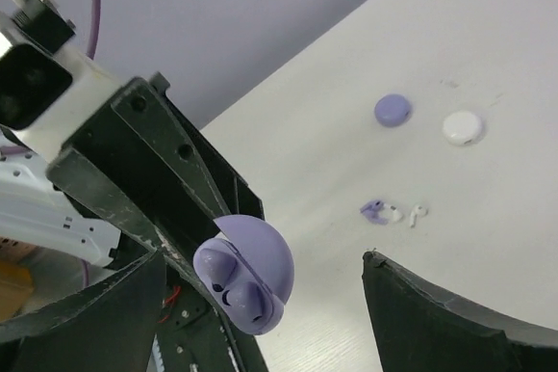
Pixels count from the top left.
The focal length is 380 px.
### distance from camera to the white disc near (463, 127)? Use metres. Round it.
0.49 m

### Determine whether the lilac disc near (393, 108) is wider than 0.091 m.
nope

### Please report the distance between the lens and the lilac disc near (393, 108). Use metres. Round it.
0.55 m

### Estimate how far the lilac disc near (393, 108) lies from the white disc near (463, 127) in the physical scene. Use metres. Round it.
0.10 m

